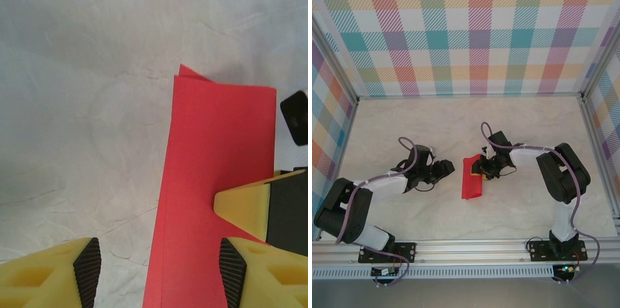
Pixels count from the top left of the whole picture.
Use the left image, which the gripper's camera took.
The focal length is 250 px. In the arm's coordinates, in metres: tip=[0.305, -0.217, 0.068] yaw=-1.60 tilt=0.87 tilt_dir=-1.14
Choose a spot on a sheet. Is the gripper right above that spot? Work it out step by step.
Sheet: pixel (212, 147)
Spot straight below the gripper: (86, 217)
Gap right in the image ≈ 0.094 m
Gap up in the image ≈ 0.030 m
Image right, in the arm's axes = (cos(yaw), sin(yaw)) = (cos(-1.60), sin(-1.60)) = (-0.029, -1.000)
Image up, in the arm's axes = (-sin(yaw), cos(yaw)) = (1.000, -0.029)
Move = gap right × image right + gap up × image up = 0.094 × (-0.029, -1.000) + 0.030 × (1.000, -0.029) = (0.027, -0.095) m
New position = tip + move = (0.305, -0.217) + (0.027, -0.095) = (0.332, -0.312) m
Length of the move = √(0.027² + (-0.095)²) = 0.099 m
Lined up (within 0.02 m)? 0.099 ≥ 0.02, so no
